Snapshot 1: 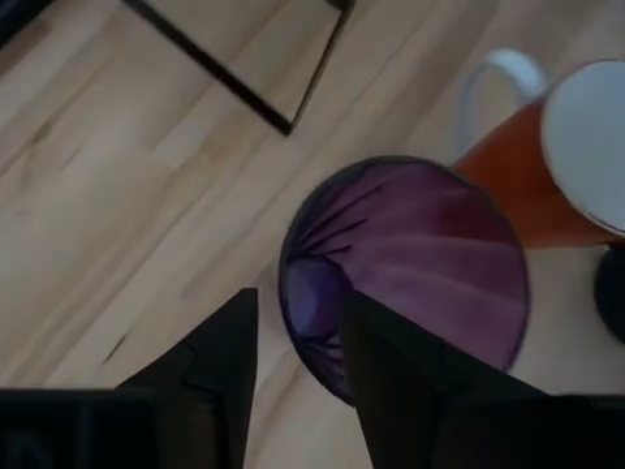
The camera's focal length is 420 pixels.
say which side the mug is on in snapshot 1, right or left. right
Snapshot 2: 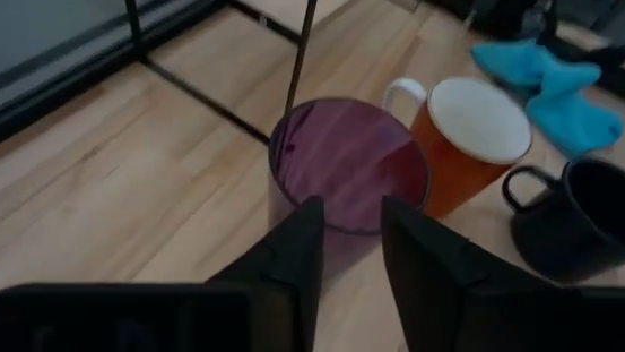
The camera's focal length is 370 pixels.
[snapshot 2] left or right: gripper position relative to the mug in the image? left
